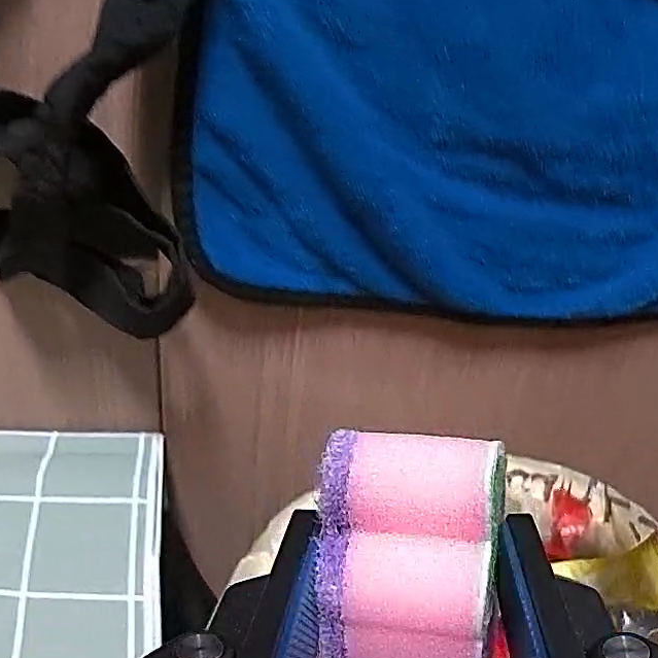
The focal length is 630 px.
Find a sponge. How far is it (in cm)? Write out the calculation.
Pixel: (407, 594)
Edge pixels: (316, 591), (495, 600)
Span in pixels = sqrt((495 - 316)^2 + (600 - 591)^2) = 179 px
Real span ≈ 2.9 cm
Depth = focal length * real span / span in pixels = 630 * 2.9 / 179 = 10.2 cm
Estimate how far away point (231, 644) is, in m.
0.08
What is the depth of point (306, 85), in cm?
22.0
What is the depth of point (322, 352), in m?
0.31
